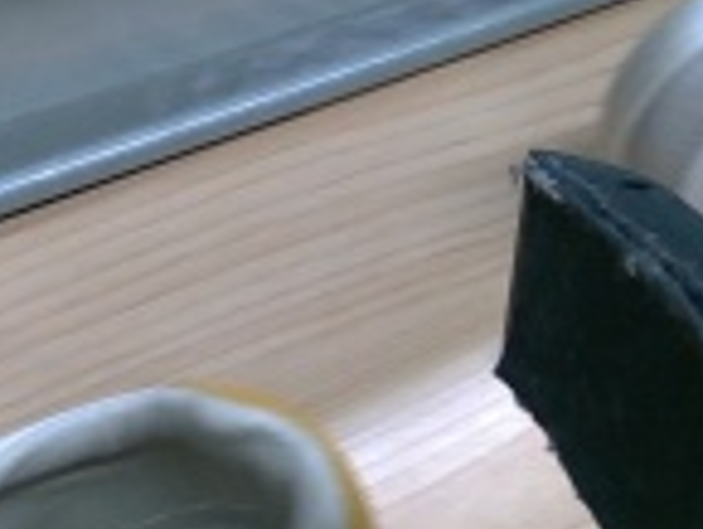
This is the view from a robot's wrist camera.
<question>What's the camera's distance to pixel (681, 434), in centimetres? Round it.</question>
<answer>About 8 centimetres.</answer>
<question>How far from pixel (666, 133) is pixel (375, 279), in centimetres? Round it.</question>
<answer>Approximately 7 centimetres.</answer>
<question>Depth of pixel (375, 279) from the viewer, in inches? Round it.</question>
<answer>10 inches.</answer>
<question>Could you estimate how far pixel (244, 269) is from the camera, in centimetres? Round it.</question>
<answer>About 25 centimetres.</answer>
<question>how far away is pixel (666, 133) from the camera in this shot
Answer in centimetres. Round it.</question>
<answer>I'd estimate 24 centimetres.</answer>
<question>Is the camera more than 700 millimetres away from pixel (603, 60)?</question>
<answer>No</answer>
